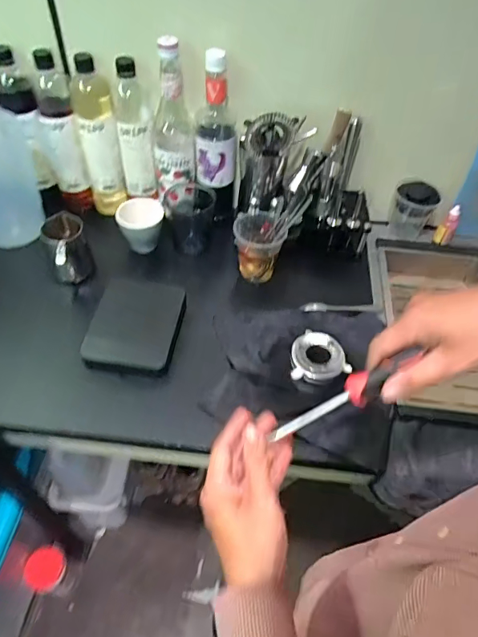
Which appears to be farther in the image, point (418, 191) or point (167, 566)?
point (167, 566)

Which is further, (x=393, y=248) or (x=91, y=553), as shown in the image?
(x=91, y=553)

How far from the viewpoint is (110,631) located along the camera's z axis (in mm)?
1211

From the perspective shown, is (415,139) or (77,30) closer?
(77,30)

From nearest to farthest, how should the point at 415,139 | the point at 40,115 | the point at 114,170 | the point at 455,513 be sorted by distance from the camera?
the point at 455,513
the point at 40,115
the point at 114,170
the point at 415,139

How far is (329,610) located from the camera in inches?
17.40

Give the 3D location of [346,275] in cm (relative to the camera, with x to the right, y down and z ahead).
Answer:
(20.7, -8.2, 86.2)

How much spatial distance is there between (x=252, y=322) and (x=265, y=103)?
0.404 meters

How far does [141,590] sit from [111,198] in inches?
43.45

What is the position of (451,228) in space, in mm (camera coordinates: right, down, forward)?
(400, -170, 849)

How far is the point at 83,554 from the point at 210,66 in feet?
4.459

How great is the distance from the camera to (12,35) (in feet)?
2.179

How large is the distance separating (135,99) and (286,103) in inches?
10.36

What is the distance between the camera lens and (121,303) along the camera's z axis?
65.2 cm

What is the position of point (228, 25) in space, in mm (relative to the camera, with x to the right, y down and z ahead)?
(-14, -370, 568)

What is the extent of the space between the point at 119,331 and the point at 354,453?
0.369 m

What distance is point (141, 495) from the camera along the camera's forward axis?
4.805 ft

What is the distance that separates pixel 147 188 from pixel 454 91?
0.566 meters

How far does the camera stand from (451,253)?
86.4 cm

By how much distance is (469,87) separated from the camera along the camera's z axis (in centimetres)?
78.3

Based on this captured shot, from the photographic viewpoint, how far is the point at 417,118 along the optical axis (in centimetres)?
85.8

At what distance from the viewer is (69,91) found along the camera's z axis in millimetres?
742

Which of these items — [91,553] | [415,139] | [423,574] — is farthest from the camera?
[91,553]
